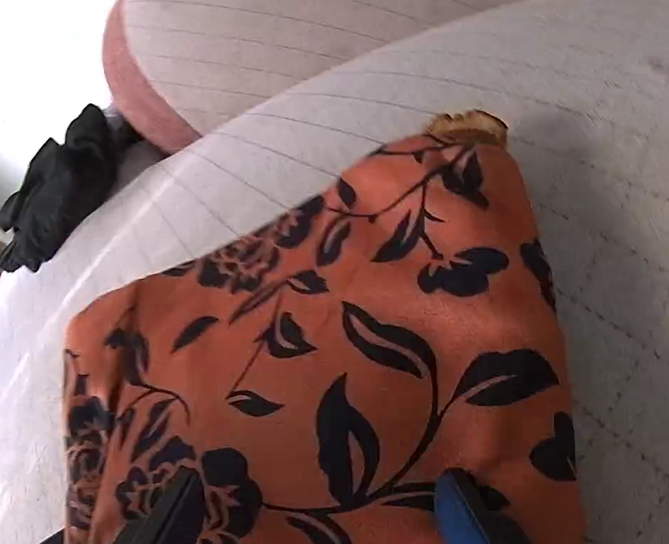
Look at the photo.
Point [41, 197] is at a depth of 52.3 cm.
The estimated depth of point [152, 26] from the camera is 42.2 cm.
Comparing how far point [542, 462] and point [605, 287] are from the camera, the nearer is point [542, 462].
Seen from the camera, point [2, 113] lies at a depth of 76.3 cm.
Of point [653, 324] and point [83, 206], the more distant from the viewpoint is point [83, 206].
